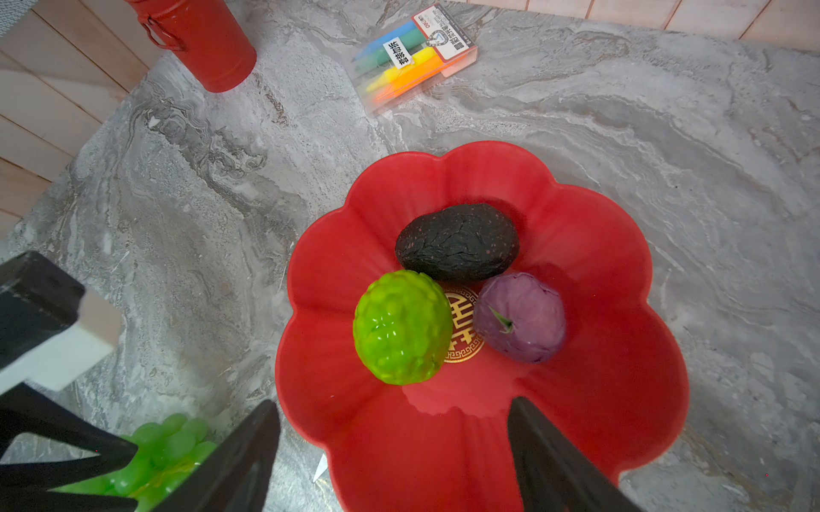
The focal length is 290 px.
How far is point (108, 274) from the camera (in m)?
0.34
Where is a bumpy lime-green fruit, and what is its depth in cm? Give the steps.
Pixel: (402, 324)
Edge pixels: (353, 334), (451, 320)
Size in the image = √((451 - 353)² + (334 - 320)²) = 99 px
Real size ≈ 6.5 cm
Depth = focal length · real size / size in the image = 290 · 6.5 / 99 = 19.0 cm
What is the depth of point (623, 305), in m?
0.18
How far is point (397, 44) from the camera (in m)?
0.34
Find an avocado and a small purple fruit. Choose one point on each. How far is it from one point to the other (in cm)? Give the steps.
Avocado: at (457, 244), depth ≈ 20.5 cm
Small purple fruit: at (519, 308), depth ≈ 18.0 cm
Offset in the image plane ≈ 5.1 cm
Depth offset = 20.5 - 18.0 = 2.5 cm
Straight-line distance = √(offset in the image plane² + depth offset²) = √(5.1² + 2.5²) = 5.7 cm
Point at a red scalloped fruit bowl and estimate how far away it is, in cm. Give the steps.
Pixel: (414, 443)
Edge pixels: (276, 386), (651, 275)
Size in the image = √((651 - 276)² + (386 - 275)²) = 391 px
Real size ≈ 25.0 cm
Depth = focal length · real size / size in the image = 290 · 25.0 / 391 = 18.5 cm
